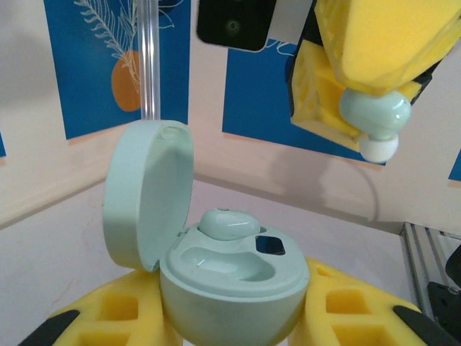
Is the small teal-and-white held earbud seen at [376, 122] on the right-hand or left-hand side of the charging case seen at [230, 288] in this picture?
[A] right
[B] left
A
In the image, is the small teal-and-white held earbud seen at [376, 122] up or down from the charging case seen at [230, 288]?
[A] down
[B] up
B
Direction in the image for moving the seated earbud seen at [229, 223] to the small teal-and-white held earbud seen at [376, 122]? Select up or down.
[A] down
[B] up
B
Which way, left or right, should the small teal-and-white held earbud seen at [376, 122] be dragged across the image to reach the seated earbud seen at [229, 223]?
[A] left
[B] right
A
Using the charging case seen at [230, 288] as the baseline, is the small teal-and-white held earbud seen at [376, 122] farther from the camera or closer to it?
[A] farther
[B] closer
A
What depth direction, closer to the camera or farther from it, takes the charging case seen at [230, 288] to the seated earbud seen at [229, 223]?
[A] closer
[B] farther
B
